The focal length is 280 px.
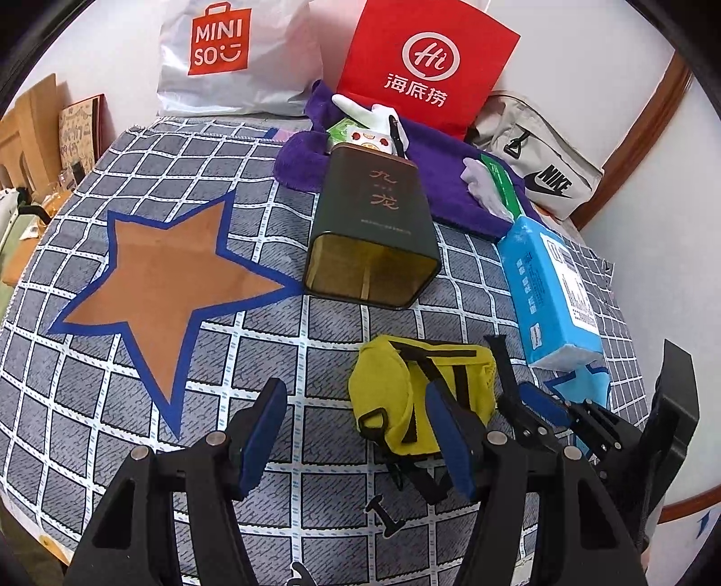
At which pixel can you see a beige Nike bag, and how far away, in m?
(541, 167), 0.373 m

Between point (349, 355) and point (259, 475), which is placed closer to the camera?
point (259, 475)

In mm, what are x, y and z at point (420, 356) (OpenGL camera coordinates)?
(41, -28, -171)

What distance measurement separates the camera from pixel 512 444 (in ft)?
0.227

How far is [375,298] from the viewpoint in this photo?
196 mm

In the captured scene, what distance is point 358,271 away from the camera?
0.171 m

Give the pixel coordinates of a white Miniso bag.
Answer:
(235, 59)

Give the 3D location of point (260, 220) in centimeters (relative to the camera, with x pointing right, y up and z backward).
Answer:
(-7.8, 7.5, -20.7)

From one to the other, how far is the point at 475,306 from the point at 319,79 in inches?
14.71

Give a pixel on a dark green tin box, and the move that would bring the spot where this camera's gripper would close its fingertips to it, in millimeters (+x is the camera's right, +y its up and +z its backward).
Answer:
(374,229), offset (11, 82, -21)

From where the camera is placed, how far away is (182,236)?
0.180 metres

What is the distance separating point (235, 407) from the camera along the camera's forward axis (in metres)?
0.138

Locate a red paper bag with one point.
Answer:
(428, 62)

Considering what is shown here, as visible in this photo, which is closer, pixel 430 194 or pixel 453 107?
pixel 430 194

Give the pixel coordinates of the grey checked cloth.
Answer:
[116, 432]

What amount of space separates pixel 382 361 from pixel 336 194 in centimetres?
10.5

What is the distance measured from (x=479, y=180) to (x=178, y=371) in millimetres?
380

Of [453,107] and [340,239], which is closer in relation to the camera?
[340,239]

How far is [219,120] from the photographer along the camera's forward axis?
0.273 metres

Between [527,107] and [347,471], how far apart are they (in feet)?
1.858

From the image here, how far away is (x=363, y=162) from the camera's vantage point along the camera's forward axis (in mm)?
189

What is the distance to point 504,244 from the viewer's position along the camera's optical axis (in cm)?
28.2
